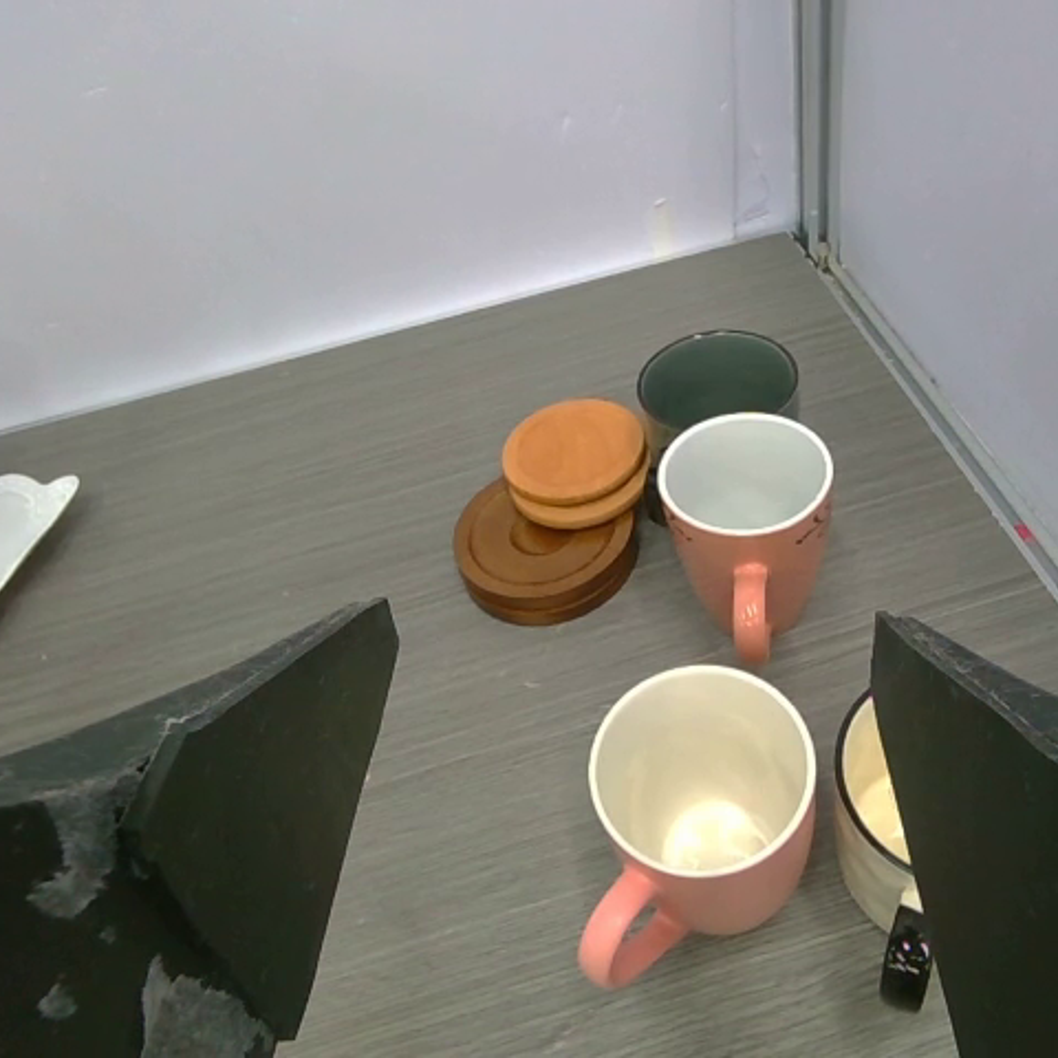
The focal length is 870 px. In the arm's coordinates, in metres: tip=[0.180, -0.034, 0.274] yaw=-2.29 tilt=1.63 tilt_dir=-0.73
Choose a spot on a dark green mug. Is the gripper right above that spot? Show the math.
Dark green mug: pixel (706, 375)
Spot straight below the gripper: (748, 1026)
Gap right in the image ≈ 0.007 m (measured in the arm's xy plane; from this camera angle, the point appears left of the landing spot)
Gap up in the image ≈ 0.325 m
Image right, in the arm's axes = (cos(yaw), sin(yaw)) = (cos(-2.29), sin(-2.29)) = (-0.659, -0.752)
Image up, in the arm's axes = (-sin(yaw), cos(yaw)) = (0.752, -0.659)
Move = gap right × image right + gap up × image up = 0.007 × (-0.659, -0.752) + 0.325 × (0.752, -0.659) = (0.240, -0.219) m
New position = tip + move = (0.180, -0.034) + (0.240, -0.219) = (0.420, -0.253) m
Distance to move = √(0.240² + (-0.219)²) = 0.325 m
Lined up (within 0.02 m)? 0.325 ≥ 0.02, so no
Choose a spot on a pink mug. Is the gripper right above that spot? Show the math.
Pink mug: pixel (706, 754)
Spot straight below the gripper: (748, 1026)
Gap right in the image ≈ -0.006 m
Gap up in the image ≈ 0.089 m
Image right, in the arm's axes = (cos(yaw), sin(yaw)) = (cos(-2.29), sin(-2.29)) = (-0.659, -0.752)
Image up, in the arm's axes = (-sin(yaw), cos(yaw)) = (0.752, -0.659)
Move = gap right × image right + gap up × image up = -0.006 × (-0.659, -0.752) + 0.089 × (0.752, -0.659) = (0.071, -0.054) m
New position = tip + move = (0.180, -0.034) + (0.071, -0.054) = (0.251, -0.088) m
Distance to move = √(0.071² + (-0.054)²) = 0.089 m
Lined up (within 0.02 m)? 0.089 ≥ 0.02, so no
